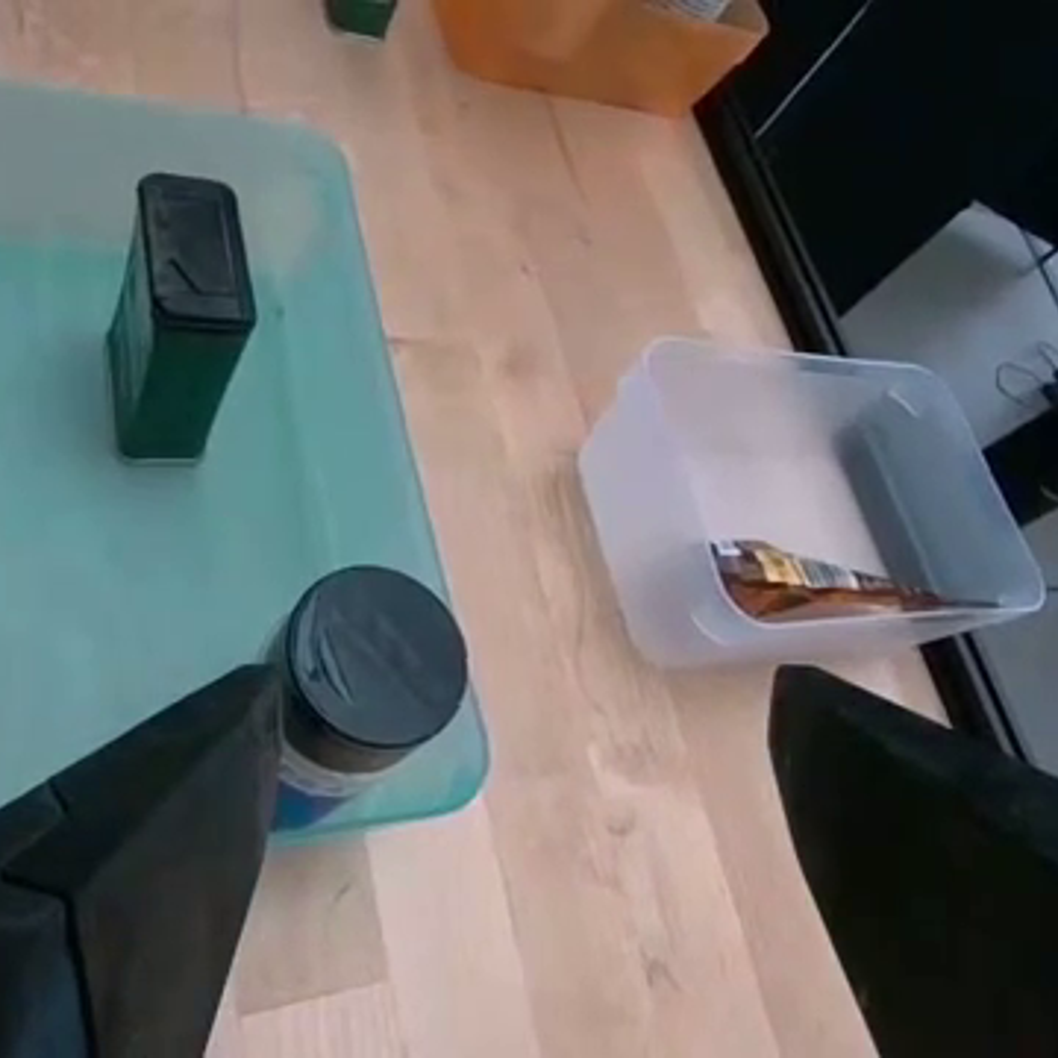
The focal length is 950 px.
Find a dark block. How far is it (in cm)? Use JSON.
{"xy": [180, 307], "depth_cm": 27.5}
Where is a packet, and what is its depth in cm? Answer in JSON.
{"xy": [827, 583], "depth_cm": 37.2}
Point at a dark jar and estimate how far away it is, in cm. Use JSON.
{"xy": [374, 677], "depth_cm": 21.2}
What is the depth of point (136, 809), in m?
0.069
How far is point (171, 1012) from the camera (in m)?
0.074
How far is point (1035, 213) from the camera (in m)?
2.582
